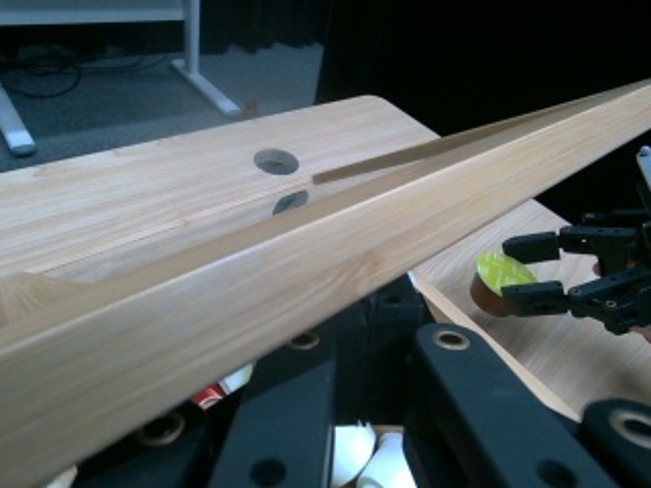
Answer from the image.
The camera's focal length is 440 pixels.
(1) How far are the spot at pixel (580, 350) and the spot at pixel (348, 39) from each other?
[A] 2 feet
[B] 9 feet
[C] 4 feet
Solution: [C] 4 feet
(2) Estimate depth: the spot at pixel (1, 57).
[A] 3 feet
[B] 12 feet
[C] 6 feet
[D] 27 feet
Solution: [C] 6 feet
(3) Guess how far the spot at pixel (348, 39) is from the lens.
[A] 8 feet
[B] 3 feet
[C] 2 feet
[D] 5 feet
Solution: [D] 5 feet
